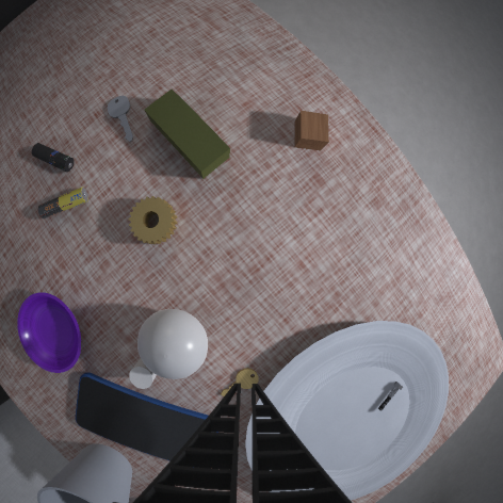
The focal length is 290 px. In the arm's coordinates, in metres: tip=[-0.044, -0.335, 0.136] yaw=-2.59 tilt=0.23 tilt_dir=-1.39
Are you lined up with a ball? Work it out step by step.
Ball: pixel (173, 343)
Going straight down, the gripper lands at: (237, 337)
Offset right in the image: about -0.046 m
Offset up in the image: about 0.011 m (measured in the arm's xy plane; from this camera angle, the point appears below the landing spot)
Image right, in the arm's axes = (cos(yaw), sin(yaw)) = (cos(-2.59), sin(-2.59)) = (-0.852, -0.524)
Image up, in the arm's axes = (-sin(yaw), cos(yaw)) = (0.524, -0.852)
Move = offset right * image right + offset up * image up = -0.046 * (-0.852, -0.524) + 0.011 * (0.524, -0.852) = (0.045, 0.015) m
Goal = tip + move = (-0.044, -0.335) + (0.045, 0.015) = (0.001, -0.320) m
Distance to move = sqrt(0.045^2 + 0.015^2) = 0.047 m
Lined up (within 0.02 m)? 0.047 >= 0.02, so no
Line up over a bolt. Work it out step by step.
Bolt: pixel (390, 395)
Going straight down, the gripper lands at: (237, 337)
Offset right in the image: about 0.157 m
Offset up in the image: about -0.068 m
Image right, in the arm's axes = (cos(yaw), sin(yaw)) = (cos(-2.59), sin(-2.59)) = (-0.852, -0.524)
Image up, in the arm's axes = (-sin(yaw), cos(yaw)) = (0.524, -0.852)
Move = offset right * image right + offset up * image up = 0.157 * (-0.852, -0.524) + (-0.068) * (0.524, -0.852) = (-0.169, -0.024) m
Goal = tip + move = (-0.044, -0.335) + (-0.169, -0.024) = (-0.213, -0.359) m
Distance to move = sqrt((-0.169)^2 + (-0.024)^2) = 0.171 m
Lined up before moving (within 0.02 m)? 0.171 >= 0.02, so no
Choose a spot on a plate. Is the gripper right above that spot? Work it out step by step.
Plate: pixel (352, 395)
Going straight down, the gripper lands at: (237, 337)
Offset right in the image: about 0.114 m
Offset up in the image: about -0.064 m
Image right, in the arm's axes = (cos(yaw), sin(yaw)) = (cos(-2.59), sin(-2.59)) = (-0.852, -0.524)
Image up, in the arm's axes = (-sin(yaw), cos(yaw)) = (0.524, -0.852)
Move = offset right * image right + offset up * image up = 0.114 * (-0.852, -0.524) + (-0.064) * (0.524, -0.852) = (-0.131, -0.005) m
Goal = tip + move = (-0.044, -0.335) + (-0.131, -0.005) = (-0.175, -0.340) m
Distance to move = sqrt((-0.131)^2 + (-0.005)^2) = 0.131 m
Lined up (within 0.02 m)? 0.131 >= 0.02, so no
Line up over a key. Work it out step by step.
Key: pixel (244, 379)
Going straight down, the gripper lands at: (237, 337)
Offset right in the image: about 0.007 m
Offset up in the image: about -0.040 m
Image right, in the arm's axes = (cos(yaw), sin(yaw)) = (cos(-2.59), sin(-2.59)) = (-0.852, -0.524)
Image up, in the arm's axes = (-sin(yaw), cos(yaw)) = (0.524, -0.852)
Move = offset right * image right + offset up * image up = 0.007 * (-0.852, -0.524) + (-0.040) * (0.524, -0.852) = (-0.027, 0.030) m
Goal = tip + move = (-0.044, -0.335) + (-0.027, 0.030) = (-0.071, -0.305) m
Distance to move = sqrt((-0.027)^2 + 0.030^2) = 0.040 m
Lined up before moving (within 0.02 m)? 0.040 >= 0.02, so no
